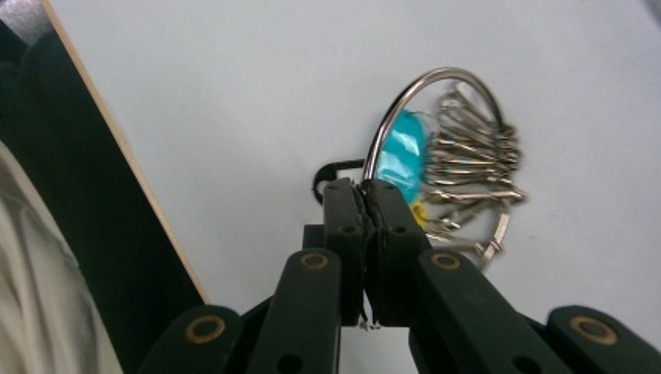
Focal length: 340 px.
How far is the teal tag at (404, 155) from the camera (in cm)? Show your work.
True size ≈ 1.8 cm
Endpoints: (381, 152), (422, 158)
Apparent size = √((422 - 381)² + (158 - 152)²) = 41 px
Depth = focal length × true size / apparent size = 340 × 1.8 / 41 = 14.9 cm
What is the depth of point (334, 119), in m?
0.16
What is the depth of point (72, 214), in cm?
25.1
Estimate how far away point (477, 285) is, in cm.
6.4
